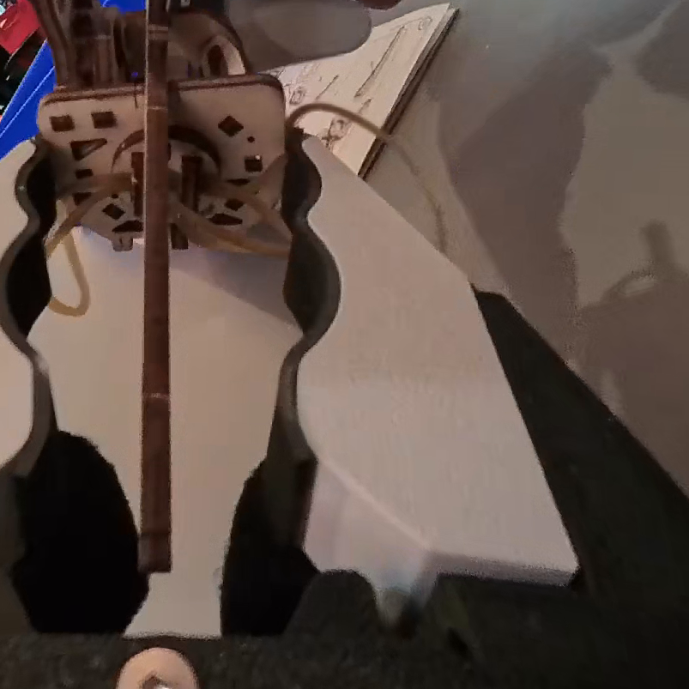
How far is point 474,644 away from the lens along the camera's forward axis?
67 millimetres

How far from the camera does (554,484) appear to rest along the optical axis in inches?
3.16

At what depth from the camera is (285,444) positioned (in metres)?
0.079

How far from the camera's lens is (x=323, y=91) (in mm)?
328

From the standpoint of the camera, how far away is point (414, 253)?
10.6cm

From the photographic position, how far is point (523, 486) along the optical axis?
7.9 cm
